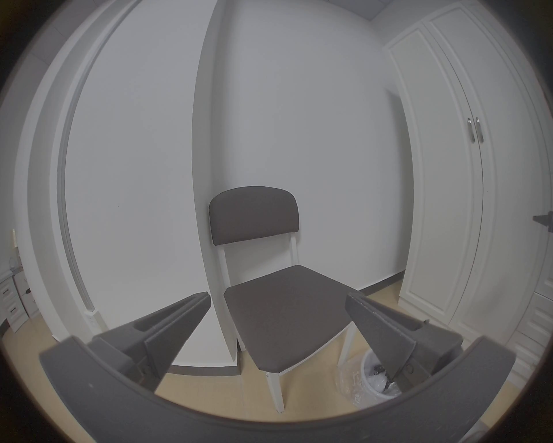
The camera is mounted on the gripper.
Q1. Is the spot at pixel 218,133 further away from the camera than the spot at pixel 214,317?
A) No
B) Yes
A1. B

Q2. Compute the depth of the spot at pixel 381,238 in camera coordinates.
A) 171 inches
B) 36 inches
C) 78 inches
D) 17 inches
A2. B

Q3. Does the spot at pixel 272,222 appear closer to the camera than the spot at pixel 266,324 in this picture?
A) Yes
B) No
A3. B

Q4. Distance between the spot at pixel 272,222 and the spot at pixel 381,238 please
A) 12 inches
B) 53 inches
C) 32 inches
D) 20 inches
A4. C

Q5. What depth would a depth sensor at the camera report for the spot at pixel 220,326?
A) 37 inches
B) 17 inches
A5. B

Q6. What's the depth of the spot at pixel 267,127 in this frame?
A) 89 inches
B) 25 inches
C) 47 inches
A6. B

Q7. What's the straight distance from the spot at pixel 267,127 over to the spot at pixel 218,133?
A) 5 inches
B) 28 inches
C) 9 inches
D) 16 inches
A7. C

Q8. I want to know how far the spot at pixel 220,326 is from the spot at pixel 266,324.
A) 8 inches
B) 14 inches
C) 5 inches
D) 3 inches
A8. A

